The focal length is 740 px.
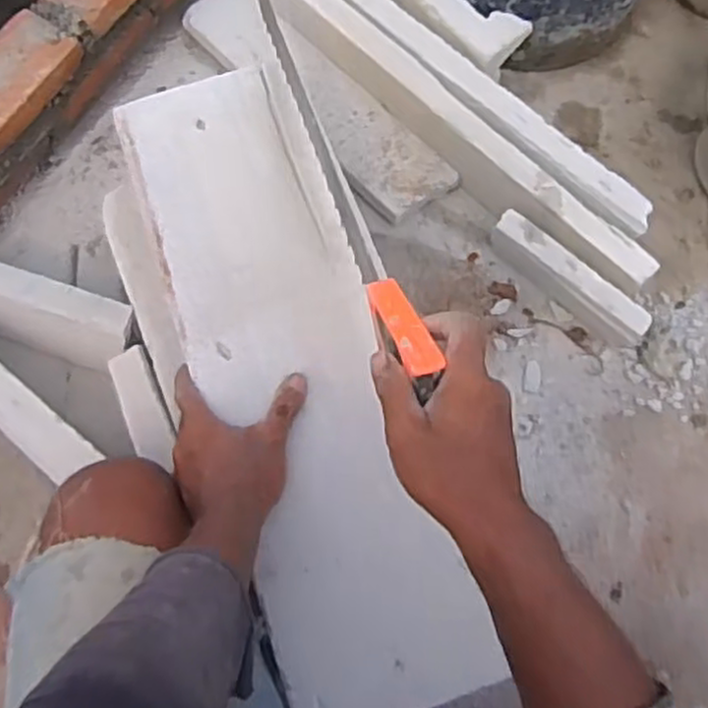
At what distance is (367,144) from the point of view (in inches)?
34.94

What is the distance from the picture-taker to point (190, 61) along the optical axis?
3.087 feet

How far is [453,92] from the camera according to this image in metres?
0.845

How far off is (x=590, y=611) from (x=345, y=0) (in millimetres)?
720

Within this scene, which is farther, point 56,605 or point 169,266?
point 169,266

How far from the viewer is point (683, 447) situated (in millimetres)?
866

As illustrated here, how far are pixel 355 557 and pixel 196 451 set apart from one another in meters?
0.153

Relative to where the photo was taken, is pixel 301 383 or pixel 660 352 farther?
pixel 660 352

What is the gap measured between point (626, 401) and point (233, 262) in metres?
0.472

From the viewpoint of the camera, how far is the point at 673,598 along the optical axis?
82.5 cm

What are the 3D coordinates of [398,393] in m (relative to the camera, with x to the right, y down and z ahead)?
(0.025, 0.022, 0.488)

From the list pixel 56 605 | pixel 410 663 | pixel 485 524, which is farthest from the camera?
pixel 410 663

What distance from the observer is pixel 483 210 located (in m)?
0.910

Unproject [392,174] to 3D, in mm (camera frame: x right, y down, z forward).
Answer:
(43, -217, 876)

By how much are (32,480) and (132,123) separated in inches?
16.18

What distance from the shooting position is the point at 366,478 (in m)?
0.641

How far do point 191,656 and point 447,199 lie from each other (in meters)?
0.641

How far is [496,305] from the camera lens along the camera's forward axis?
88.6cm

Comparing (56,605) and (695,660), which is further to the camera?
(695,660)

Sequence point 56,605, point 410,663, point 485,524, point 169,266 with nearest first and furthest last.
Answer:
point 485,524 < point 56,605 < point 410,663 < point 169,266

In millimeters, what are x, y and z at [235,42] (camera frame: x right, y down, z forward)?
(-156, -408, 914)

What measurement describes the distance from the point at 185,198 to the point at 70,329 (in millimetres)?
184

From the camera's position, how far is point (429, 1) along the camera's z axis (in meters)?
0.873
